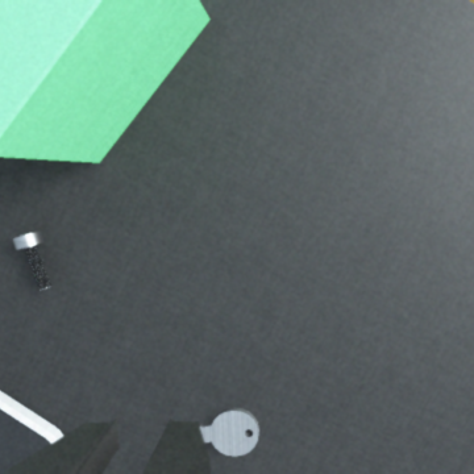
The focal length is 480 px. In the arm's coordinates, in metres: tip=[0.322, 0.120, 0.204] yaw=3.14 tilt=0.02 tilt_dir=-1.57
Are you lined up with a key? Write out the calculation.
Key: at (232, 432)
Where the gripper would land: (224, 300)
Offset right in the image ~ 0.002 m
Offset up in the image ~ -0.062 m
Image right, in the arm's axes = (cos(yaw), sin(yaw)) = (cos(3.14), sin(3.14)) = (-1.000, 0.002)
Image up, in the arm's axes = (-sin(yaw), cos(yaw)) = (-0.002, -1.000)
Move = offset right * image right + offset up * image up = 0.002 * (-1.000, 0.002) + (-0.062) * (-0.002, -1.000) = (-0.002, 0.062) m
New position = tip + move = (0.322, 0.120) + (-0.002, 0.062) = (0.320, 0.182) m
Distance to move = sqrt((-0.002)**2 + 0.062**2) = 0.062 m
Lined up (within 0.02 m)? 0.062 >= 0.02, so no
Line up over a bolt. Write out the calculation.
Bolt: at (33, 256)
Where the gripper would land: (224, 300)
Offset right in the image ~ -0.080 m
Offset up in the image ~ 0.024 m
Image right, in the arm's axes = (cos(yaw), sin(yaw)) = (cos(3.14), sin(3.14)) = (-1.000, 0.002)
Image up, in the arm's axes = (-sin(yaw), cos(yaw)) = (-0.002, -1.000)
Move = offset right * image right + offset up * image up = -0.080 * (-1.000, 0.002) + 0.024 * (-0.002, -1.000) = (0.080, -0.024) m
New position = tip + move = (0.322, 0.120) + (0.080, -0.024) = (0.402, 0.096) m
Distance to move = sqrt(0.080**2 + (-0.024)**2) = 0.084 m
Lined up already (within 0.02 m)? 0.084 >= 0.02, so no
